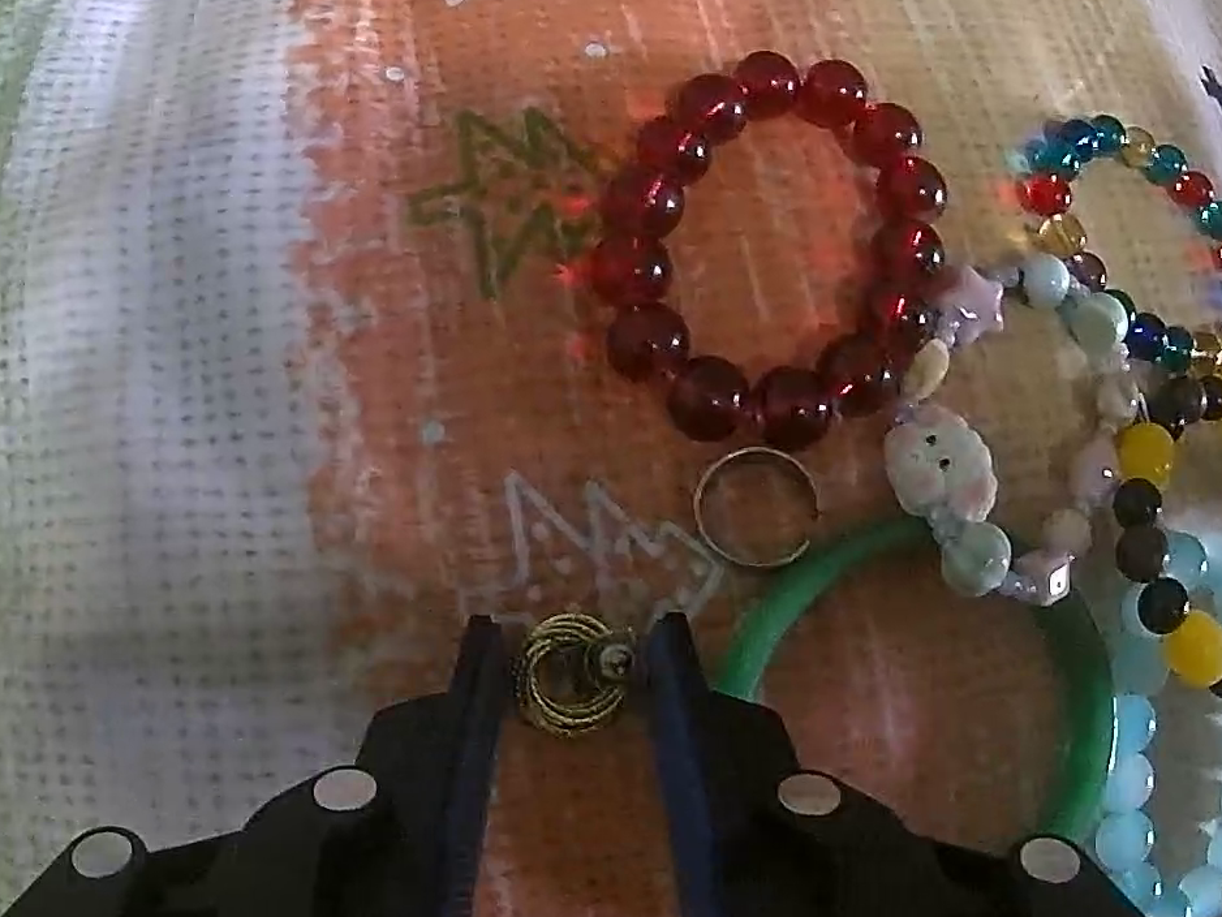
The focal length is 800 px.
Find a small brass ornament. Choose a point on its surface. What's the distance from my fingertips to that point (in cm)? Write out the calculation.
Where the fingertips would meet: pixel (574, 661), depth: about 13.1 cm
Small brass ornament: pixel (562, 701), depth: about 11.5 cm
Ahead = object depth - fingertip depth = 11.5 - 13.1 = -1.6 cm
Right of the fingertips: about -0.2 cm
Down from the fingertips: about 0.2 cm
Distance = sqrt(ahead^2 + right^2 + down^2) = sqrt((-1.6)^2 + (-0.2)^2 + 0.2^2) = 1.6 cm
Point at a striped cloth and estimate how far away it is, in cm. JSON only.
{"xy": [67, 374], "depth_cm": 12.1}
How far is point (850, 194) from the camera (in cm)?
13.7
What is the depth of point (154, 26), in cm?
14.2
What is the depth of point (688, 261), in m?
0.133
